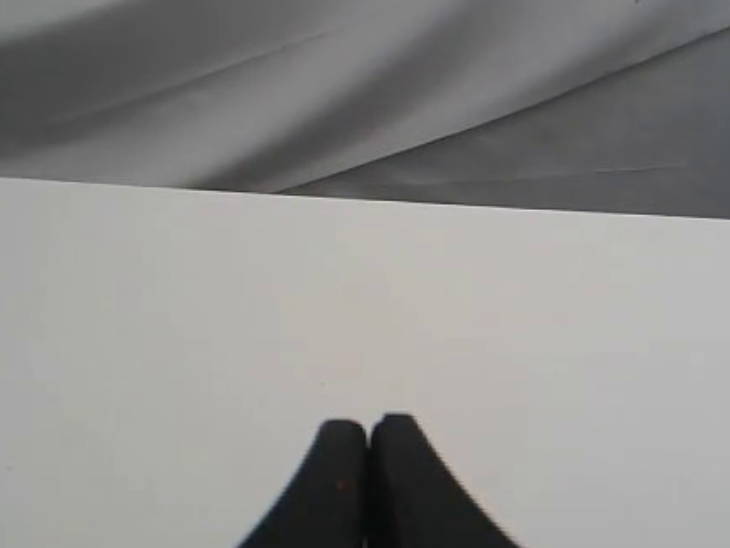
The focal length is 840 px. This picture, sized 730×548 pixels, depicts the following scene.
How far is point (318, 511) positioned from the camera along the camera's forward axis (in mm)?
89

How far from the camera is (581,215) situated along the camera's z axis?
0.676 meters

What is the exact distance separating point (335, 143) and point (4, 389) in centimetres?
76.2

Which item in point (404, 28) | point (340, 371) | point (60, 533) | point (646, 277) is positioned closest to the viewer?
point (60, 533)

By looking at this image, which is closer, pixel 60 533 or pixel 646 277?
pixel 60 533

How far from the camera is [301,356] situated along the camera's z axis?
50.2 cm

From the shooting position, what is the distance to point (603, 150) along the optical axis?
46.06 inches

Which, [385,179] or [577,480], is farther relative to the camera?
[385,179]

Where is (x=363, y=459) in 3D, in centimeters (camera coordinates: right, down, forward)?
(0.0, 2.3, 10.3)

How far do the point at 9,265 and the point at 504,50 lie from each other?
715 mm

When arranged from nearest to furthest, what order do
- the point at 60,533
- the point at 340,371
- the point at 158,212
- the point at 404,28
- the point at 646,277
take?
the point at 60,533 < the point at 340,371 < the point at 646,277 < the point at 158,212 < the point at 404,28

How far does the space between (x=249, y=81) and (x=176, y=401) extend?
0.748 meters

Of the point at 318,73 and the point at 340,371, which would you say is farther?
the point at 318,73

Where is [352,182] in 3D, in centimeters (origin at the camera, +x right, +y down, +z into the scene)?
(-1.7, -13.0, 121.1)

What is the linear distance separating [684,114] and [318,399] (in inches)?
33.84

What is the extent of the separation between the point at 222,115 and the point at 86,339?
689 millimetres

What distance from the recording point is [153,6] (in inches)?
42.74

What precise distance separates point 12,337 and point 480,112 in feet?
2.529

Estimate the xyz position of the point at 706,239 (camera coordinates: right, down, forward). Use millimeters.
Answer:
(252, -25, 630)

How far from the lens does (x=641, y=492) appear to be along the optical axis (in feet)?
1.290

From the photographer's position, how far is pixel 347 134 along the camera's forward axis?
1.172 m

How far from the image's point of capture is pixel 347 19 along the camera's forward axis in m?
1.087

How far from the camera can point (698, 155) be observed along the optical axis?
1167 mm
